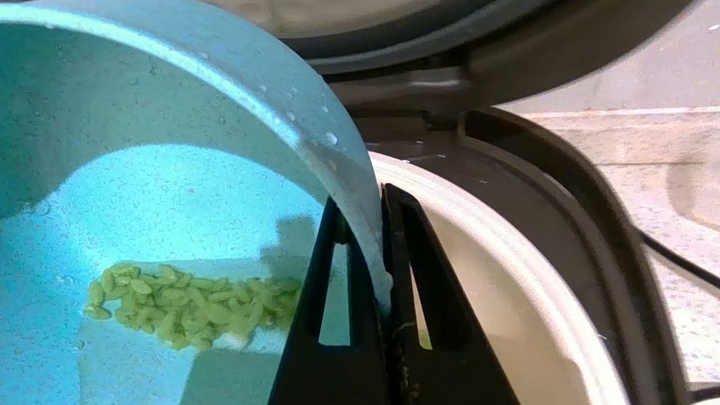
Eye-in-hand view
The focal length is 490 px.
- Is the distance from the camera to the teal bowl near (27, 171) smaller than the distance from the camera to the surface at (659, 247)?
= Yes
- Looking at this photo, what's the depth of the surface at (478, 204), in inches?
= 7
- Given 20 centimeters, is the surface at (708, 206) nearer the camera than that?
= No
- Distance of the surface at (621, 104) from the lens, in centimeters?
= 37
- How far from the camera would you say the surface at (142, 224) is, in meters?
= 0.16
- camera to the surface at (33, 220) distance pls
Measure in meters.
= 0.15
